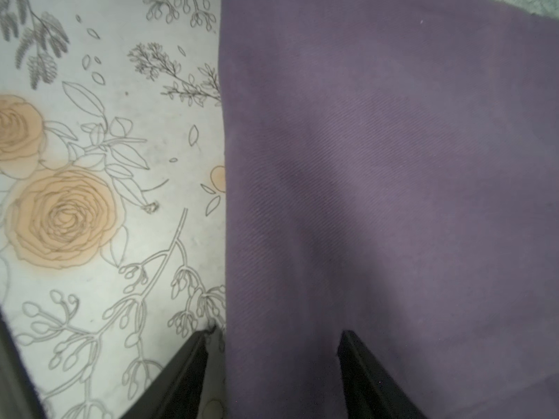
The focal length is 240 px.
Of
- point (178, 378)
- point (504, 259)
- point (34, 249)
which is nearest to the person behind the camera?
point (178, 378)

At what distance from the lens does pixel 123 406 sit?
3.54 inches

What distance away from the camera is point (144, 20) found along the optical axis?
116 mm

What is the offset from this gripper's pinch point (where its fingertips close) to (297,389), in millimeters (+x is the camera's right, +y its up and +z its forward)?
(9, -16, -2)

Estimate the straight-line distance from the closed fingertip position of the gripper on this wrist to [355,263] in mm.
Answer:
48

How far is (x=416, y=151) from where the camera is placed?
121 millimetres

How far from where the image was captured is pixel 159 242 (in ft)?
0.34

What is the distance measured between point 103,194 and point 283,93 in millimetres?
92

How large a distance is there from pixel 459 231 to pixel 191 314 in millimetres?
134

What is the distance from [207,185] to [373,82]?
9.8cm

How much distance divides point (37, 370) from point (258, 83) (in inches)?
5.54

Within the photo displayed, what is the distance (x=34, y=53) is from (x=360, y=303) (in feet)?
0.58

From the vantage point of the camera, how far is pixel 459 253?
0.12 meters

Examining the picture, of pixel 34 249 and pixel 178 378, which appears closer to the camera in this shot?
pixel 178 378

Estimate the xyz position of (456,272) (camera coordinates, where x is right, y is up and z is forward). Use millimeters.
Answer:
(86, -29, 117)

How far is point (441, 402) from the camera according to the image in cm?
10.6

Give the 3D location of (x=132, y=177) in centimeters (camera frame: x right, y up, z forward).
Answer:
(-6.6, 1.3, 10.3)

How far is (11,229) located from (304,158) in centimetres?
12.2

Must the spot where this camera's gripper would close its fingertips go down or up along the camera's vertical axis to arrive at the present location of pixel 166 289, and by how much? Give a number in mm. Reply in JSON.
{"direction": "up", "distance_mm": 18}

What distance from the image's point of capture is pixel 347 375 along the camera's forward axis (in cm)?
8.6

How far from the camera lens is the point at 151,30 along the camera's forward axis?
11.6 cm

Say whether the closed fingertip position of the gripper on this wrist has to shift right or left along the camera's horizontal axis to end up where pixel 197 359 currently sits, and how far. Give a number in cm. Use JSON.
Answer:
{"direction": "left", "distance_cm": 2.6}

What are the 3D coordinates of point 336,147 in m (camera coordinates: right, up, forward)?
(0.027, 0.028, 0.114)

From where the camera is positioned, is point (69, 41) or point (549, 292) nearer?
point (69, 41)

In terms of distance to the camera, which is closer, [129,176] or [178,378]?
[178,378]

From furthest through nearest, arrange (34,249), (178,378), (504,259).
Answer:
(504,259) → (34,249) → (178,378)

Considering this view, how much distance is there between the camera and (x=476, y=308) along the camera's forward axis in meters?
0.12
